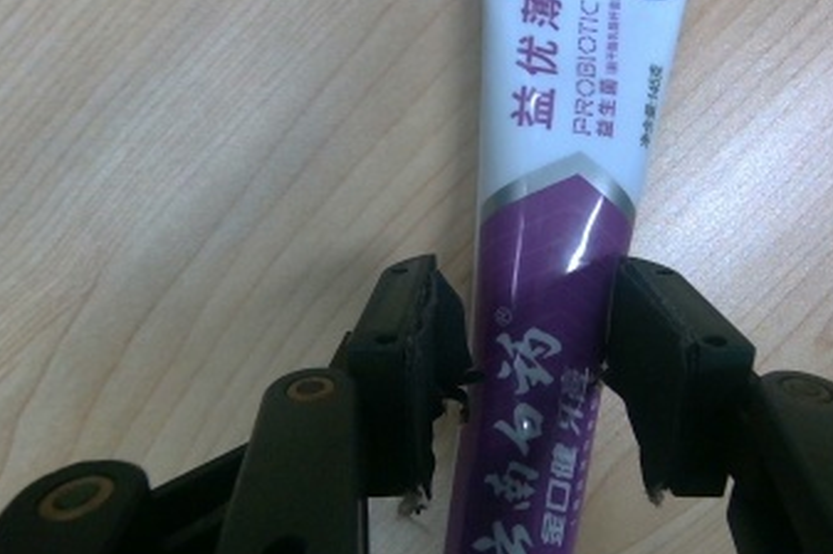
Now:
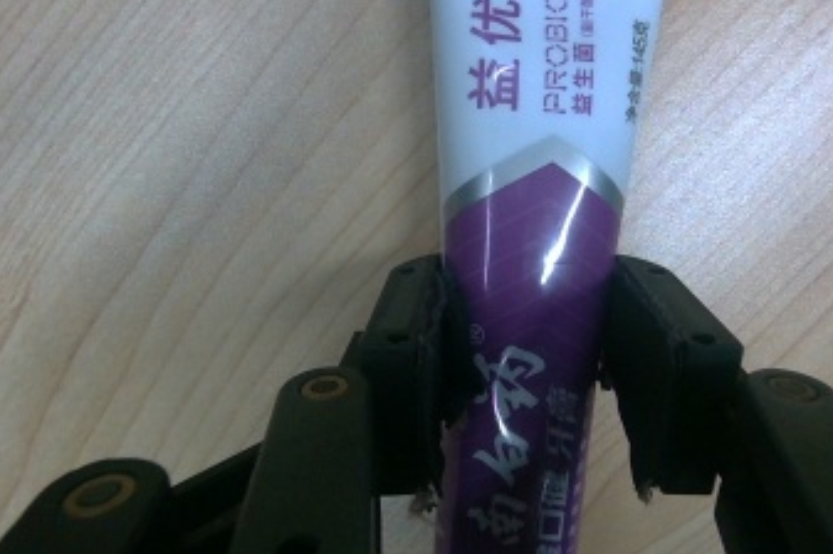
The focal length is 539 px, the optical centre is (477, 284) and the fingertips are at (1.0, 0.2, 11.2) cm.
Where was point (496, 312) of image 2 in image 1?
[522, 298]
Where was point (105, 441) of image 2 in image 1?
[151, 419]
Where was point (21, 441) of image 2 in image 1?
[75, 417]
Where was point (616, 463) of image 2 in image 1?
[620, 452]
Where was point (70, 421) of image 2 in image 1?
[122, 399]
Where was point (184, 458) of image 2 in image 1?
[221, 440]
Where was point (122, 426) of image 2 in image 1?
[169, 405]
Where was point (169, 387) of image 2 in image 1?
[214, 370]
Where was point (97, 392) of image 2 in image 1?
[149, 373]
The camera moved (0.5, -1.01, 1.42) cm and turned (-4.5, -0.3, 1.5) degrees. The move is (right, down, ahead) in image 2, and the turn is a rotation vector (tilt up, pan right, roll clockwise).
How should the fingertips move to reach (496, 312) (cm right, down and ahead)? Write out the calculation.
Same point in image 1: (522, 298)
Lens distortion: small
With the camera's turn undone = (522, 298) rotated by (4.5, 0.3, -1.5) degrees = (525, 254)
Shift in y = 254 − 312 = -58 px
Pixels from centre = 254 − 284 = -30 px
Depth = (focal length × move down − pixels from centre × move ahead) / shift = (539 × (-1.01) − (-30) × 1.42) / (-58) = (-544.39 − (-42.6)) / (-58) = -501.79 / (-58) = 8.7 cm
Right of the camera = (x − centre x) × depth / focal length = (496 − 477) × 8.7 / 539 = 0.3 cm
Down from the camera = (y − centre y) × depth / focal length = (312 − 284) × 8.7 / 539 = 0.5 cm
Offset = (right, down, depth) − fingertips = (0.3, 0.5, 8.7) − (1.0, 0.2, 11.2) = (-0.7, 0.3, -2.5) cm
Would closing now pinch that exact spot? yes
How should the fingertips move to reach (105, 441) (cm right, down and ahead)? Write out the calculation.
Same point in image 1: (151, 419)
Lens distortion: small
With the camera's turn undone = (151, 419) rotated by (4.5, 0.3, -1.5) degrees = (163, 383)
Shift in x = 163 − 105 = 58 px
Pixels from centre = 163 − 477 = -314 px
Depth = (focal length × move right − pixels from centre × move ahead) / shift = (539 × 0.5 − (-314) × 1.42) / 58 = (269.5 − (-445.88)) / 58 = 715.38 / 58 = 12.3 cm
Right of the camera = (x − centre x) × depth / focal length = (105 − 477) × 12.3 / 539 = -8.5 cm
Down from the camera = (y − centre y) × depth / focal length = (441 − 284) × 12.3 / 539 = 3.6 cm
Offset = (right, down, depth) − fingertips = (-8.5, 3.6, 12.3) − (1.0, 0.2, 11.2) = (-9.5, 3.4, 1.1) cm
Would closing now pinch that exact spot? no
